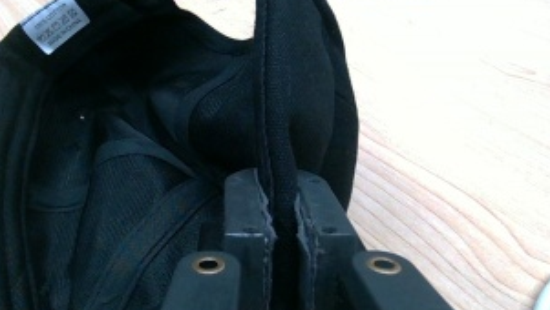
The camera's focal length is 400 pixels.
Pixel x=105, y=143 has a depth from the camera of 19 cm.
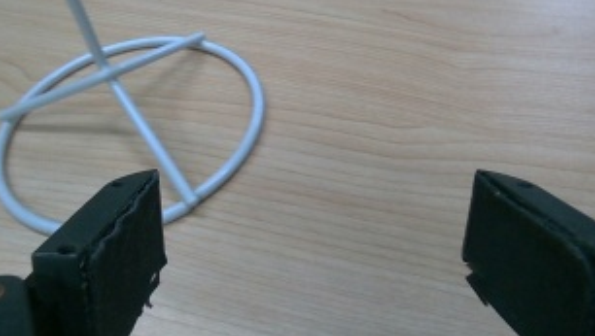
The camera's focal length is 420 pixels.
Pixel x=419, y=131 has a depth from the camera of 20 cm.
